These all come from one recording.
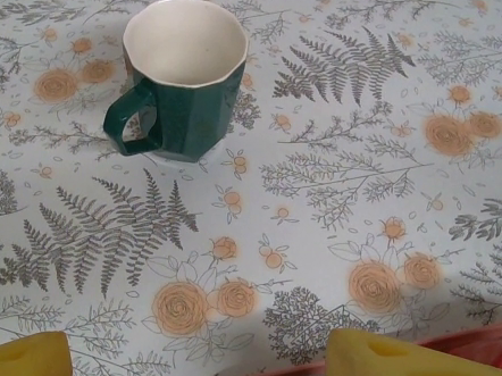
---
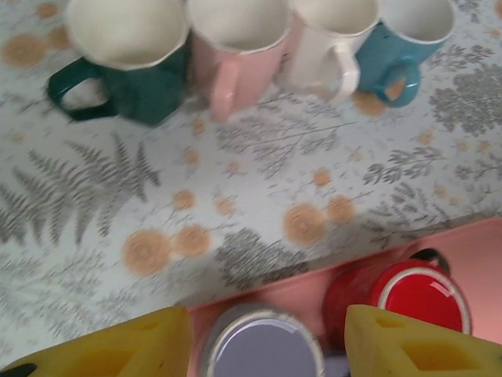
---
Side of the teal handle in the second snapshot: right.
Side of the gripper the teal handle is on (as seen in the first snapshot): left
